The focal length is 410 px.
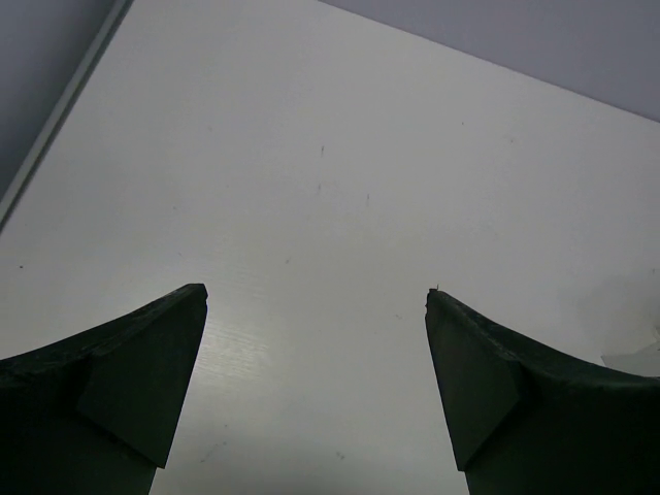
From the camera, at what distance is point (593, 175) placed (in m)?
0.619

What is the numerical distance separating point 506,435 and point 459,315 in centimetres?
3.7

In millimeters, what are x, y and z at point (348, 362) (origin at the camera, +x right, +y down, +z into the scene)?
(20, 121, 439)

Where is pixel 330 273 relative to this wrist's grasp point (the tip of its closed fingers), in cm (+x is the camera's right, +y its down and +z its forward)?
(0.7, 0.9, 32.0)

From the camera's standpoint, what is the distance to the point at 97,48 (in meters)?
0.511

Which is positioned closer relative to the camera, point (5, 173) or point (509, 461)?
point (509, 461)

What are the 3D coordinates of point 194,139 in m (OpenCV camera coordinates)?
(-0.165, -0.135, 0.490)

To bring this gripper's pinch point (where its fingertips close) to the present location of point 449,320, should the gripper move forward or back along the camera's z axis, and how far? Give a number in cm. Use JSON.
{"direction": "back", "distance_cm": 3.1}

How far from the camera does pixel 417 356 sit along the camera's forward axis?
458 mm

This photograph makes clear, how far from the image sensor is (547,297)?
0.523 metres

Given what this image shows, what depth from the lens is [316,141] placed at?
52.7cm

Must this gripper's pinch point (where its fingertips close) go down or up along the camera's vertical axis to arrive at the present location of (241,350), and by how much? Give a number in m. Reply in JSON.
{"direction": "down", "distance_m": 0.086}

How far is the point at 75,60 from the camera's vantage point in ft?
1.685

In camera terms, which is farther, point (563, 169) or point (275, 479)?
point (563, 169)

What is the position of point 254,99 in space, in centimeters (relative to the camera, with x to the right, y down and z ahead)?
(-9.9, -19.9, 52.9)

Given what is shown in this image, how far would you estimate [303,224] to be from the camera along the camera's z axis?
0.483 metres

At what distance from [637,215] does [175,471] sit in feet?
2.317

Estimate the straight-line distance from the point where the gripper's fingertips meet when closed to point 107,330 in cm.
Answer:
7.1

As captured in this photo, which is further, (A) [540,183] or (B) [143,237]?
(A) [540,183]

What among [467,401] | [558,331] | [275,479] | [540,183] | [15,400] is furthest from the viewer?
[540,183]

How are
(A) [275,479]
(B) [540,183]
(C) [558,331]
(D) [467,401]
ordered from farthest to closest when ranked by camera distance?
(B) [540,183]
(C) [558,331]
(A) [275,479]
(D) [467,401]

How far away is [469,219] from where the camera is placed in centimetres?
53.9

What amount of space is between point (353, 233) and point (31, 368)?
43.2 cm

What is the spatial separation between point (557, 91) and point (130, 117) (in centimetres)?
65.5

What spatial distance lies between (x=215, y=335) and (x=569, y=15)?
64.0 centimetres

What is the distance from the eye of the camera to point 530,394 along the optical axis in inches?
2.78
